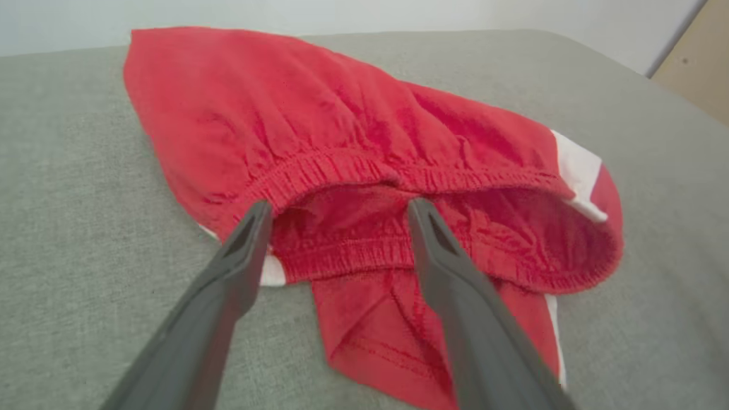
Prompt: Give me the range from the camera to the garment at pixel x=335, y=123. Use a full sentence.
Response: The image puts the garment at pixel x=335, y=123 at a depth of 0.155 meters.

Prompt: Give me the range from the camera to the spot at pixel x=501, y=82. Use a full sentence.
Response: The image puts the spot at pixel x=501, y=82 at a depth of 0.381 meters.

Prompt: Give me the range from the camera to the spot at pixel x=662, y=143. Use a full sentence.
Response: The image puts the spot at pixel x=662, y=143 at a depth of 0.371 meters.

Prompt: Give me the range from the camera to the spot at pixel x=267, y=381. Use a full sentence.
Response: The image puts the spot at pixel x=267, y=381 at a depth of 0.135 meters.

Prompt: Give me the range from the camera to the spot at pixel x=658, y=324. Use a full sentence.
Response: The image puts the spot at pixel x=658, y=324 at a depth of 0.211 meters.

